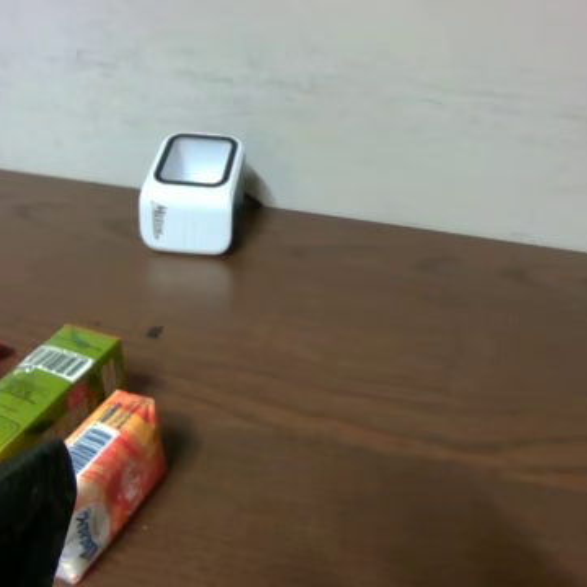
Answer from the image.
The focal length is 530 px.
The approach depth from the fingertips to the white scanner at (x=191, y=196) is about 40.5cm.
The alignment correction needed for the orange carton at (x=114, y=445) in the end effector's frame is 10.0cm to the left and 9.2cm down.
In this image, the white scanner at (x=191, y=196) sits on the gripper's left.
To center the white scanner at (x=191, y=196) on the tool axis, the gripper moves 13.2cm to the left and 5.1cm down.
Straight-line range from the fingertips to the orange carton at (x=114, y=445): 17.9cm.
